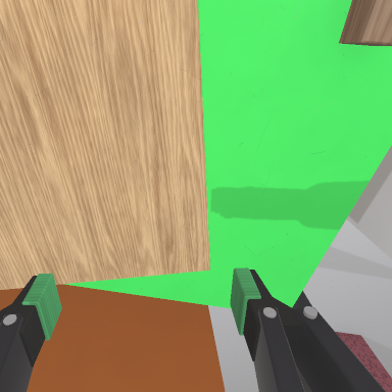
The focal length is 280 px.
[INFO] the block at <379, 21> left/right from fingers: right: 13.3cm
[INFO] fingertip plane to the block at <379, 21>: 8.4cm
